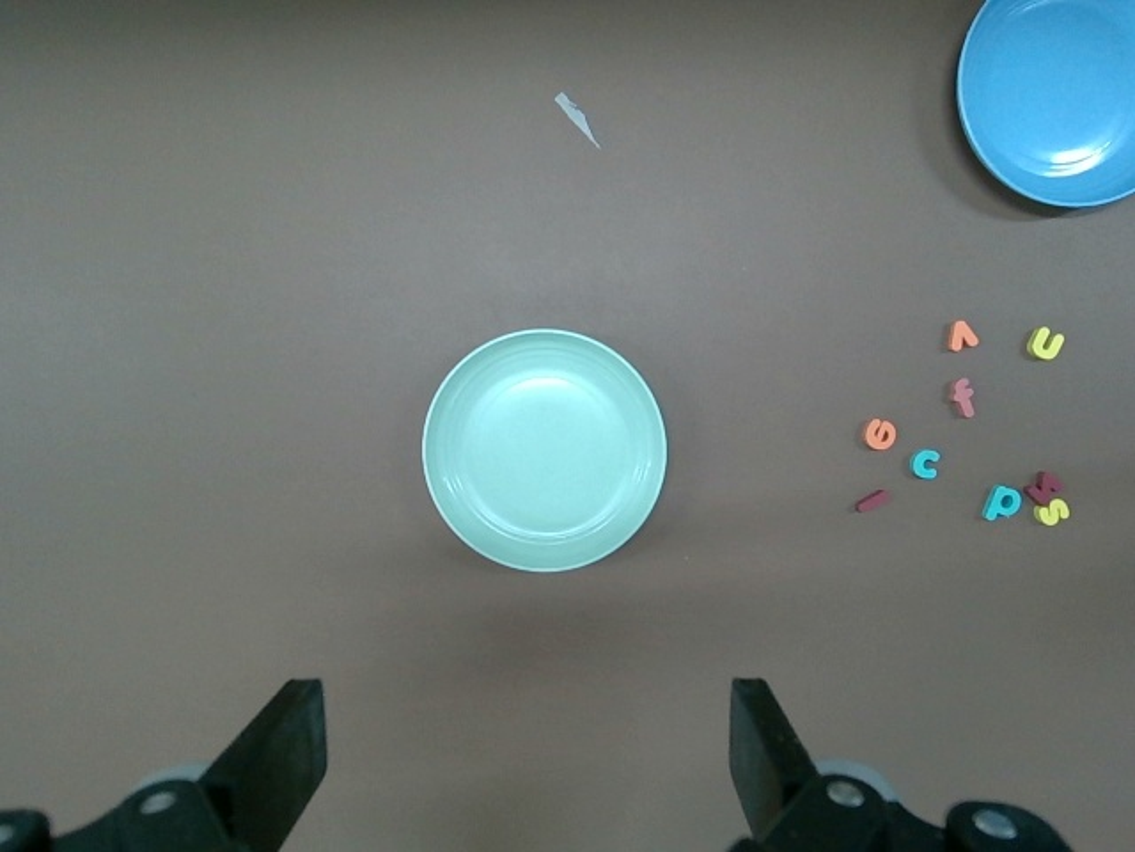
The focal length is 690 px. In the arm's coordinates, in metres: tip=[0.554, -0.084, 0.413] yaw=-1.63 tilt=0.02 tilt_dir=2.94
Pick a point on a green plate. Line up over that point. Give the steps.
Green plate: at (545, 451)
Spot straight below the gripper: (562, 454)
Offset right in the picture ≈ -0.015 m
Offset up in the picture ≈ 0.002 m
Picture right, in the arm's axes = (cos(yaw), sin(yaw)) = (cos(-1.63), sin(-1.63)) = (-0.059, -0.998)
Picture up, in the arm's axes = (-sin(yaw), cos(yaw)) = (0.998, -0.059)
Move = offset right × picture right + offset up × picture up = -0.015 × (-0.059, -0.998) + 0.002 × (0.998, -0.059) = (0.003, 0.015) m
Target = tip + move = (0.554, -0.084) + (0.003, 0.015) = (0.557, -0.069) m
Length of the move = √(0.003² + 0.015²) = 0.015 m
Lined up before the move (within 0.02 m)? 0.015 < 0.02, so yes
